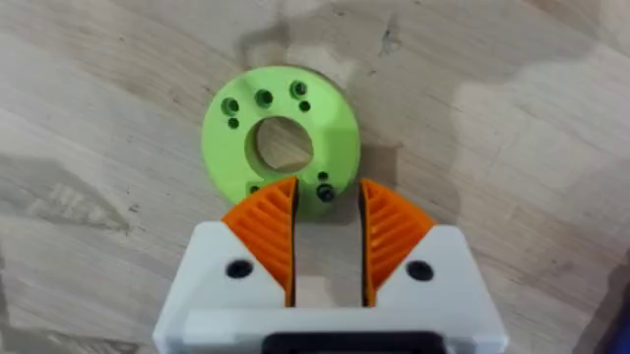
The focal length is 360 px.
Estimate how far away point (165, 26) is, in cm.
20.4
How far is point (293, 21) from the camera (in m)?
0.199
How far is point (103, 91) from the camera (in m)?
0.218
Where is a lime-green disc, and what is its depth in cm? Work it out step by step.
Pixel: (274, 91)
Edges: (203, 122), (360, 154)
Size in pixels = sqrt((360 - 203)^2 + (154 - 122)^2) = 160 px
True size ≈ 8.9 cm
Distance = focal length * true size / size in pixels = 360 * 8.9 / 160 = 20.0 cm
